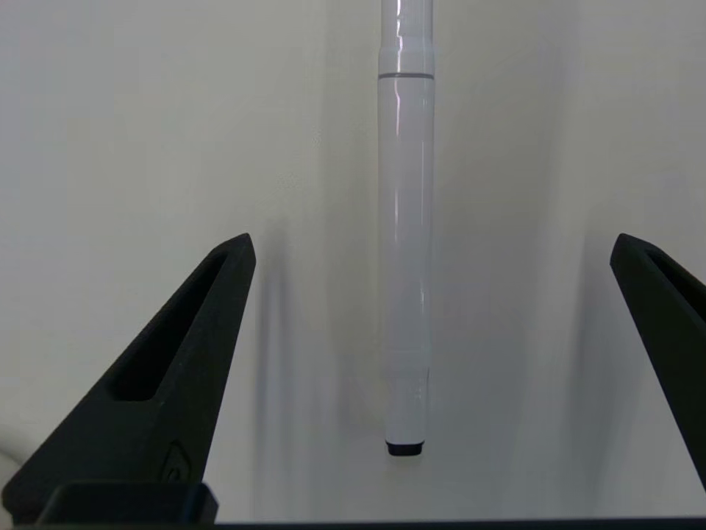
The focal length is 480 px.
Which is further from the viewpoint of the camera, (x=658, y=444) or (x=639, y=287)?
(x=658, y=444)

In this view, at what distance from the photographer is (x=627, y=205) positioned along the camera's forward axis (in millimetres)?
145

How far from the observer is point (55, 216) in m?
0.17

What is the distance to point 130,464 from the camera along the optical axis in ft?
0.22

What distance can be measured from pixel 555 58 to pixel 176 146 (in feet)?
0.40

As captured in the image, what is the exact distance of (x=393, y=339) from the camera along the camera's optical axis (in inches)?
5.88

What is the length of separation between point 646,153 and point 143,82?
0.521 feet

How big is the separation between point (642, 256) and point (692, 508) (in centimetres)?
12.8

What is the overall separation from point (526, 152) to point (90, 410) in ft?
0.43

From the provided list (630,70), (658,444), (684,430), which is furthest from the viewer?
(658,444)

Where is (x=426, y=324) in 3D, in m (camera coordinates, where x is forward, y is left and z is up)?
(0.150, -0.024, -0.019)

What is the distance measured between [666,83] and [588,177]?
1.43 inches

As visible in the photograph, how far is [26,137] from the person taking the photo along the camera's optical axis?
0.527 ft

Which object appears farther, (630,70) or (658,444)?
(658,444)

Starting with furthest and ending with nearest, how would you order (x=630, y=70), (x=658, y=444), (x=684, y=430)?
1. (x=658, y=444)
2. (x=630, y=70)
3. (x=684, y=430)

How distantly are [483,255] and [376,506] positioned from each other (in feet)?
0.34

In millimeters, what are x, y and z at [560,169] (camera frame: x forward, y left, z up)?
(146, -67, 31)

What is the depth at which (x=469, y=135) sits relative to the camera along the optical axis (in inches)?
5.78

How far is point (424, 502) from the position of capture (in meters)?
0.17

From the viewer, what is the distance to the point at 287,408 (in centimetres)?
17.1

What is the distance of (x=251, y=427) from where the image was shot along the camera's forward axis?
0.17 metres

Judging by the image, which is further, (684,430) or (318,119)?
(318,119)

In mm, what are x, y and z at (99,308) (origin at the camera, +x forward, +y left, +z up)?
(170, 85, -15)
